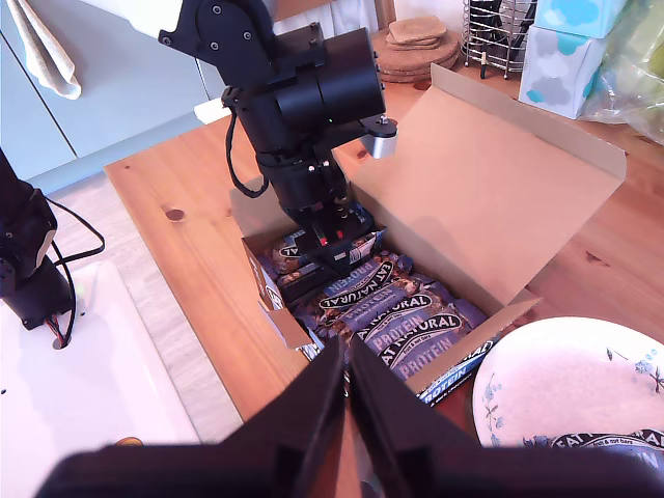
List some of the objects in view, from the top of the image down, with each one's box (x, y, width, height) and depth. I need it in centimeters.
- beige towel: [7, 0, 75, 100], 161.2 cm
- clear plastic bag: [581, 0, 83, 145], 65.5 cm
- metal wire basket: [462, 0, 75, 79], 82.6 cm
- cork trivet: [389, 16, 57, 28], 88.9 cm
- tissue box: [520, 27, 86, 92], 68.8 cm
- cork trivet: [372, 30, 88, 41], 85.7 cm
- open cardboard box: [231, 65, 396, 340], 44.8 cm
- white floral plate: [473, 317, 191, 129], 42.6 cm

